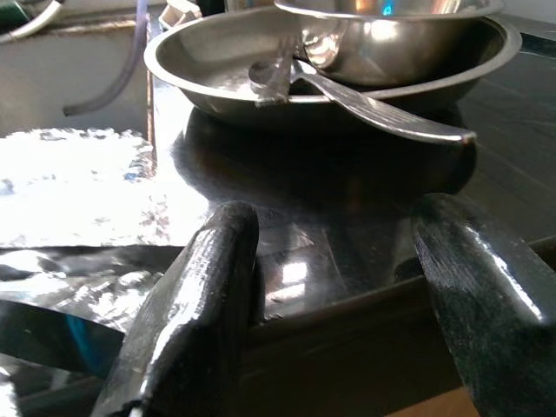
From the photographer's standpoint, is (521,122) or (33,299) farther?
(521,122)

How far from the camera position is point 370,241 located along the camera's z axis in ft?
0.37

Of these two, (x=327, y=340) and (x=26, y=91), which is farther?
(x=26, y=91)

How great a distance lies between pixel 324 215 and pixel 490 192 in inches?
2.59

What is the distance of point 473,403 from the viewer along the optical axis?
0.07 meters

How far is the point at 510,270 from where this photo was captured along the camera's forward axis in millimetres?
62

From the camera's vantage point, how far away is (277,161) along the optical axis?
0.15m

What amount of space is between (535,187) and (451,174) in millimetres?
30

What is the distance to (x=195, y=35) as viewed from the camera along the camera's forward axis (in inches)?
8.90

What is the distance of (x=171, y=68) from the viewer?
0.633 feet

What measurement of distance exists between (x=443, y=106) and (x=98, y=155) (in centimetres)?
13.7

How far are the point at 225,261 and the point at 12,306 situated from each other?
0.05 metres

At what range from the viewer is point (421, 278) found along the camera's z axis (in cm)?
9.8

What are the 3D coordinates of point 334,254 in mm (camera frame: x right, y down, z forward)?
(18, 14, 109)

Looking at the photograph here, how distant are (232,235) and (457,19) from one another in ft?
0.47

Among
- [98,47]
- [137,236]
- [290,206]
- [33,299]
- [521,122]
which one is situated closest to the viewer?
[33,299]

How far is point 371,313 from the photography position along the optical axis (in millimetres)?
96

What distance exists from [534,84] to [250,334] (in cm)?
23.0

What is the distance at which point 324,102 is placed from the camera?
123 mm

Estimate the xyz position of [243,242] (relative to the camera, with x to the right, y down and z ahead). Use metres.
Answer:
(-0.008, 0.008, 0.080)

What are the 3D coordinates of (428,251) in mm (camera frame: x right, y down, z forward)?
(38, 11, 88)

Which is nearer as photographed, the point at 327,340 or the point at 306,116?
the point at 327,340

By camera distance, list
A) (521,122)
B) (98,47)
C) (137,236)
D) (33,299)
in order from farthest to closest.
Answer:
(98,47), (521,122), (137,236), (33,299)
